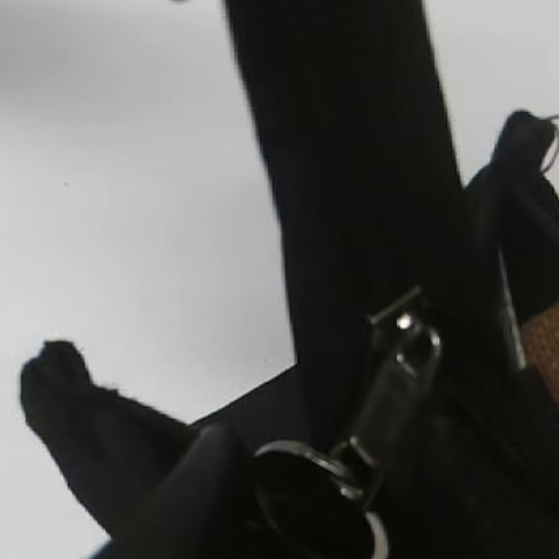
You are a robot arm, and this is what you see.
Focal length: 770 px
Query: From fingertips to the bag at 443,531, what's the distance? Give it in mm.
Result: 26
